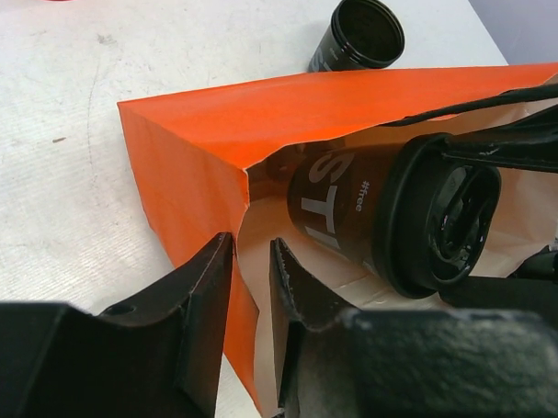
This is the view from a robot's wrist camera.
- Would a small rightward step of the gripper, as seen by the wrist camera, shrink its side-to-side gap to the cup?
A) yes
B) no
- A) yes
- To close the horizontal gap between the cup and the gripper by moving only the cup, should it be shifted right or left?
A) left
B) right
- A) left
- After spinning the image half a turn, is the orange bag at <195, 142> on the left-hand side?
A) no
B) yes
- A) no
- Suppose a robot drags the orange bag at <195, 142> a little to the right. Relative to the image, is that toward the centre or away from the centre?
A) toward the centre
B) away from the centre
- A) toward the centre
